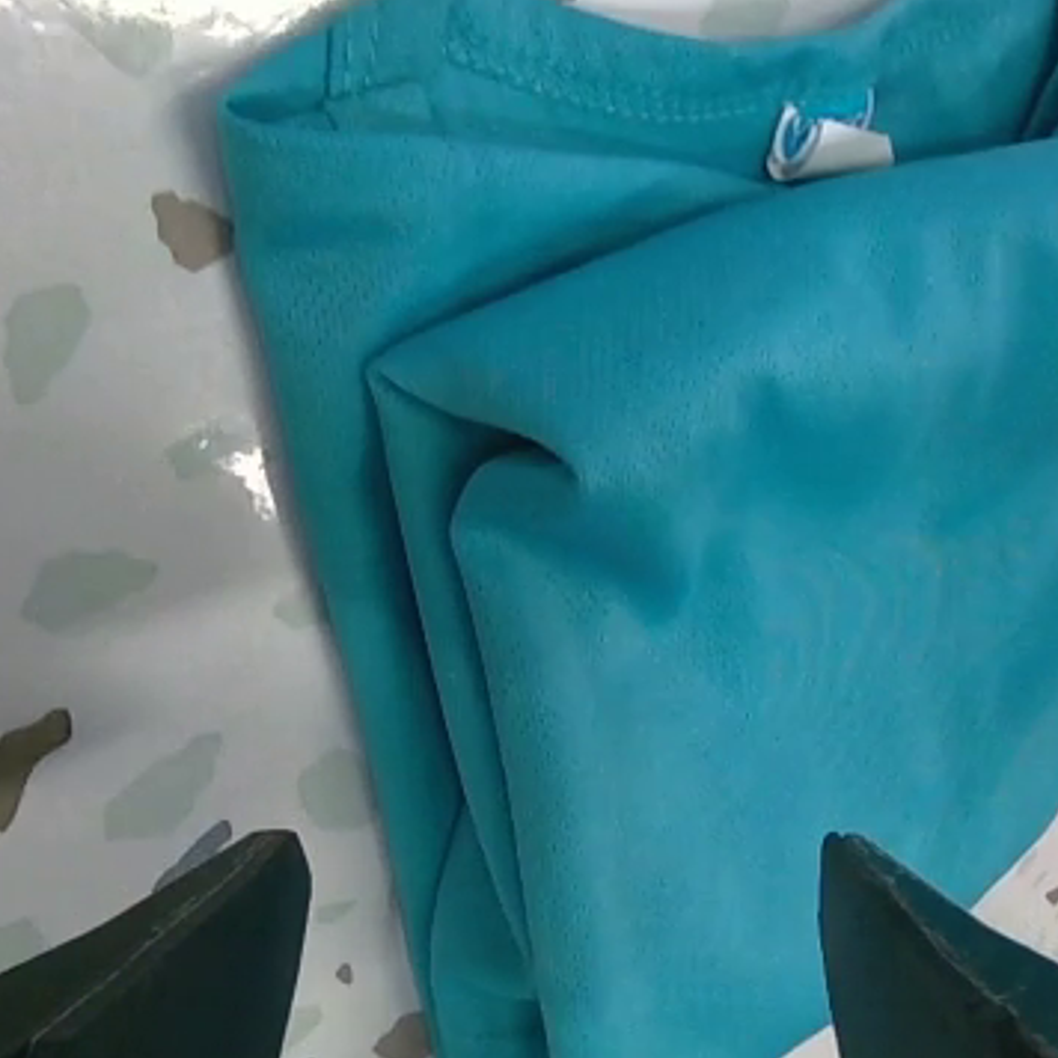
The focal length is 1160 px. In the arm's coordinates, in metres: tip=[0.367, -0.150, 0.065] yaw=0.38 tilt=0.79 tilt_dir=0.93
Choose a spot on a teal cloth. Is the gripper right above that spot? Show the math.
Teal cloth: pixel (753, 518)
Going straight down, the gripper lands at: (354, 706)
Error right in the image ~ 0.066 m
Error up in the image ~ 0.023 m
Image right, in the arm's axes = (cos(yaw), sin(yaw)) = (cos(0.38), sin(0.38)) = (0.929, 0.371)
Image up, in the arm's axes = (-sin(yaw), cos(yaw)) = (-0.371, 0.929)
Move = error right * image right + error up * image up = 0.066 * (0.929, 0.371) + 0.023 * (-0.371, 0.929) = (0.053, 0.046) m
Target = tip + move = (0.367, -0.150) + (0.053, 0.046) = (0.420, -0.104) m
Distance to move = sqrt(0.053**2 + 0.046**2) = 0.070 m
Lined up (within 0.02 m)? 0.070 >= 0.02, so no
